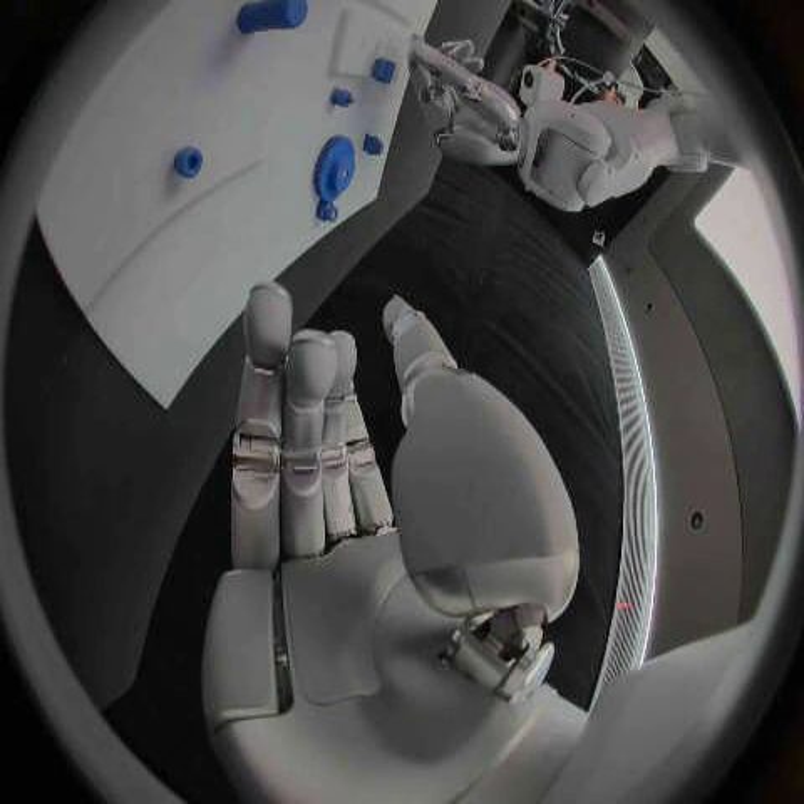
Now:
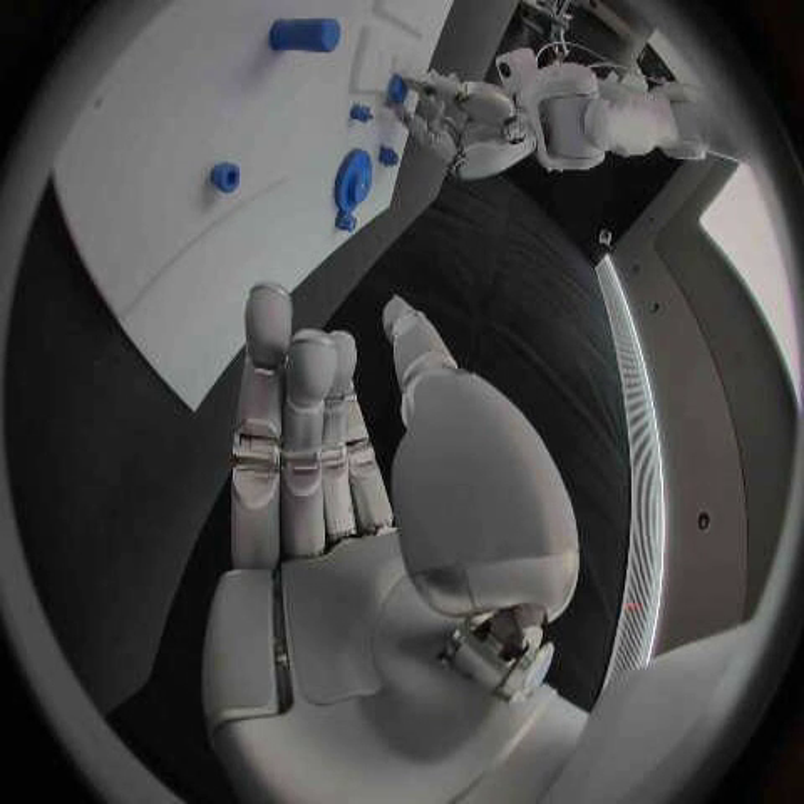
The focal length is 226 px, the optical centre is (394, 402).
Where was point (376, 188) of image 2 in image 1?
[359, 178]
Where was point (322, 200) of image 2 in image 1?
[301, 188]
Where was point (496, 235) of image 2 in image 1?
[489, 234]
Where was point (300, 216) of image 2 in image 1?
[276, 205]
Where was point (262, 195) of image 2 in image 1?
[231, 181]
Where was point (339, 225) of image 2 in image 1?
[320, 215]
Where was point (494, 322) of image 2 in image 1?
[487, 321]
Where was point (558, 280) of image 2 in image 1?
[552, 280]
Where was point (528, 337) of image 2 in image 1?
[521, 336]
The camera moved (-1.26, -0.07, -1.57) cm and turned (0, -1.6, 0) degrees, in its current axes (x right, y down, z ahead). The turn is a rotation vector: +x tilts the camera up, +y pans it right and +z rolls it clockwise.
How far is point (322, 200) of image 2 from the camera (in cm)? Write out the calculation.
In image 1: (301, 188)
Lens distortion: too large to triangulate
Estimated depth ≈ 18.7 cm
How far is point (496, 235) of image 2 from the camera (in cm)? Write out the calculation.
In image 1: (489, 234)
Lens distortion: too large to triangulate
Estimated depth ≈ 134.1 cm
